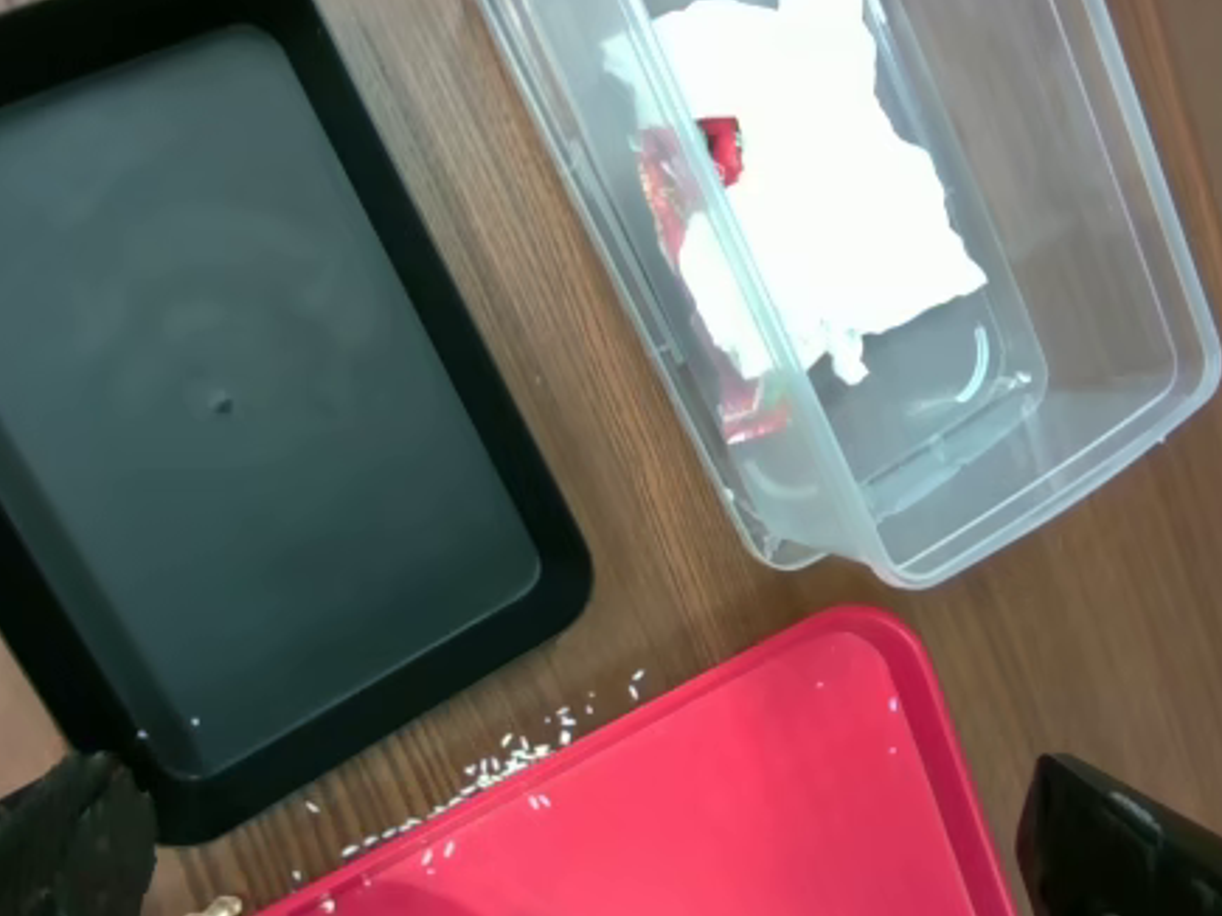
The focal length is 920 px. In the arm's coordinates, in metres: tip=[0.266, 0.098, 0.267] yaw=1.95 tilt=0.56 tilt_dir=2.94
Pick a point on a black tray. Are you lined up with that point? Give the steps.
Black tray: pixel (74, 209)
Spot straight below the gripper: (354, 566)
Offset right in the image ≈ -0.100 m
Offset up in the image ≈ 0.132 m
Image right, in the arm's axes = (cos(yaw), sin(yaw)) = (cos(1.95), sin(1.95)) = (-0.370, 0.929)
Image up, in the arm's axes = (-sin(yaw), cos(yaw)) = (-0.929, -0.370)
Move = offset right × image right + offset up × image up = -0.100 × (-0.370, 0.929) + 0.132 × (-0.929, -0.370) = (-0.086, -0.142) m
New position = tip + move = (0.266, 0.098) + (-0.086, -0.142) = (0.180, -0.044) m
Distance to move = √((-0.086)² + (-0.142)²) = 0.166 m
Lined up (within 0.02 m)? 0.166 ≥ 0.02, so no
